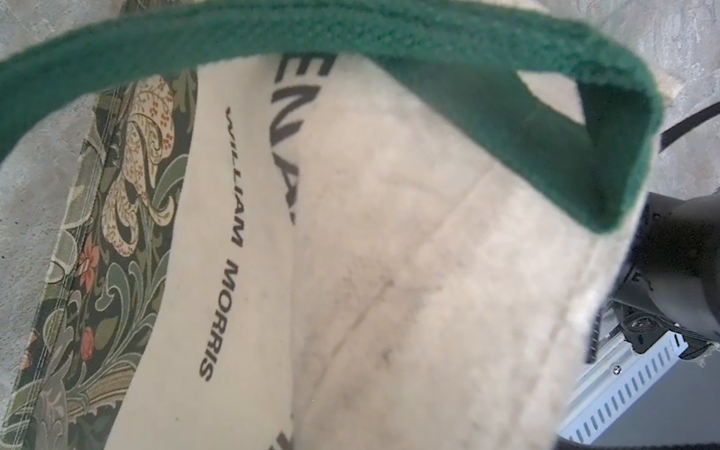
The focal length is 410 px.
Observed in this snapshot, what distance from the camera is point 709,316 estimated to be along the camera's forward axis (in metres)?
0.163

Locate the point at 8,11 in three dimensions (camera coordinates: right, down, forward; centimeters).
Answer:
(-22.6, -12.8, 23.4)

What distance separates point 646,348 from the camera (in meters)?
0.469

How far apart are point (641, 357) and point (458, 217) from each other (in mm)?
565

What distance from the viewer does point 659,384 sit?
0.533 m

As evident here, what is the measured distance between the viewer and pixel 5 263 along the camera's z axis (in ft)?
0.844

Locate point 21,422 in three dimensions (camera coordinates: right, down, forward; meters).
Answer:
(-0.234, 0.127, 0.275)

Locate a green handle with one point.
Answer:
(258, 19)

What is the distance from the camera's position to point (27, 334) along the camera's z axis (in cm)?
26.9

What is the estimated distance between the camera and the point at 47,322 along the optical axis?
0.268 metres

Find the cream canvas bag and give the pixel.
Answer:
(383,259)

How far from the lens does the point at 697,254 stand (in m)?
0.167

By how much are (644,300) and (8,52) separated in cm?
39.0

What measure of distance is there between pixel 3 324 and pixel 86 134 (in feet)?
0.431

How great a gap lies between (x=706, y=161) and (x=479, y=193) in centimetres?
61.8

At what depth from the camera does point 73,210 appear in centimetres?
26.0
